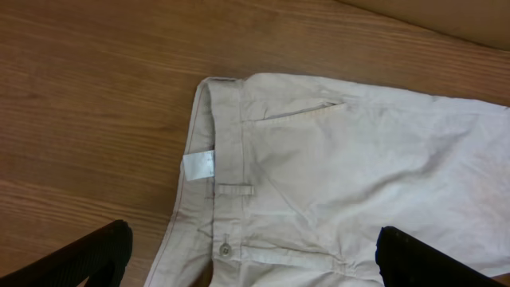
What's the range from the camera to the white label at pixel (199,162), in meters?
0.373 meters.
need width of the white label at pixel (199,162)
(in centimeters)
4.3 centimeters.
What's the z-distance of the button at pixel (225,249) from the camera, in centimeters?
37.2 centimeters.
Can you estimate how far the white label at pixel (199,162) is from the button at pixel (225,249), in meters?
0.132 meters.
